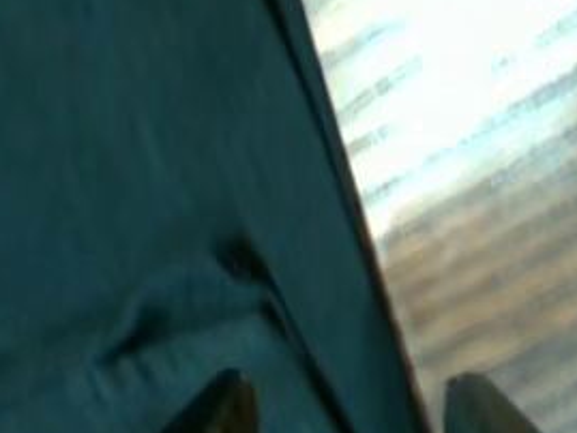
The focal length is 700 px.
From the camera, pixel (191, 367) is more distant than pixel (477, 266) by 1.5 in.
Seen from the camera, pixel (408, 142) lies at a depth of 5.0 in.
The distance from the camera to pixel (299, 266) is 5.7 in.
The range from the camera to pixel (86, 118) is 6.3 in.
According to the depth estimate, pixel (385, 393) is 5.6 in from the camera.
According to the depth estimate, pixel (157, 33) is 5.8 in from the camera.
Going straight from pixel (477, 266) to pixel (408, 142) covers 1.0 in.
